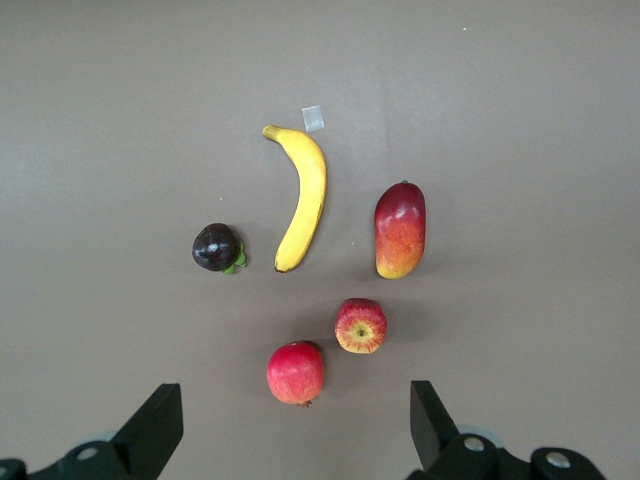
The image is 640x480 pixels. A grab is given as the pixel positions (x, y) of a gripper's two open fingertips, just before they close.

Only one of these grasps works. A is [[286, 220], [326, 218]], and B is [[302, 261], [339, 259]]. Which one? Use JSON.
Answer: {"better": "A", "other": "finger_hits_object"}

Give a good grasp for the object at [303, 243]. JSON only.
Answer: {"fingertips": [[291, 198], [335, 193]]}

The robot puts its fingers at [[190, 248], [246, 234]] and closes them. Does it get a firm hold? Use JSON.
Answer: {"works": true}

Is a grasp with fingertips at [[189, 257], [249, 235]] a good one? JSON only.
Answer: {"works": true}

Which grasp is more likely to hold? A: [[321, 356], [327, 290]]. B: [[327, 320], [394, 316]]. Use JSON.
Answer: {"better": "B", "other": "misses"}

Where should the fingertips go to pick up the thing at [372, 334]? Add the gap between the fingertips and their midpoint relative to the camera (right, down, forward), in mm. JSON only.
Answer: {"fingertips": [[328, 324], [394, 321]], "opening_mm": 85, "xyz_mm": [49, 102, 500]}

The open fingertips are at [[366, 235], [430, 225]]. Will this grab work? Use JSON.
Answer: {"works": true}

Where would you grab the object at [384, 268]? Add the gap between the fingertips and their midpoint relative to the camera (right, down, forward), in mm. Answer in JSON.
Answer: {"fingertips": [[366, 231], [430, 228]], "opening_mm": 81, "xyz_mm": [95, -18, 490]}

